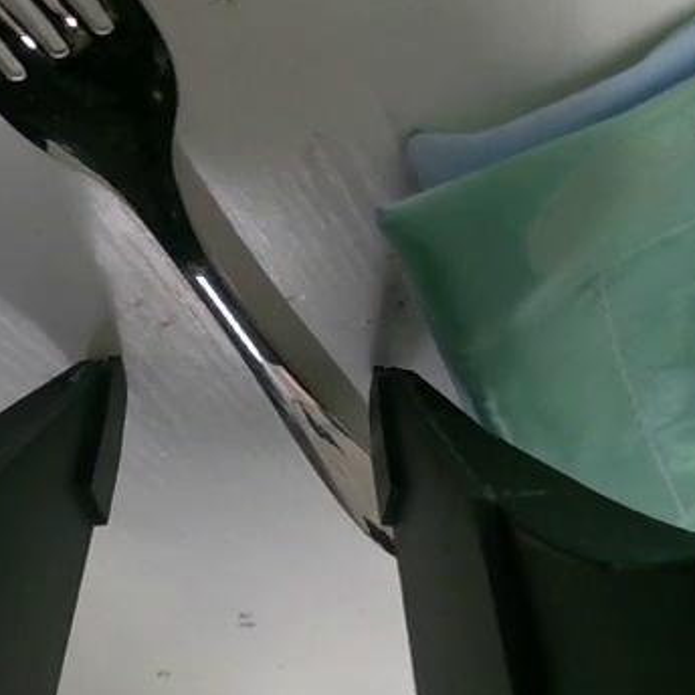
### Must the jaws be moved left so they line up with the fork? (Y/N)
Y

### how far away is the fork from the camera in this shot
Somewhere near 106 mm.

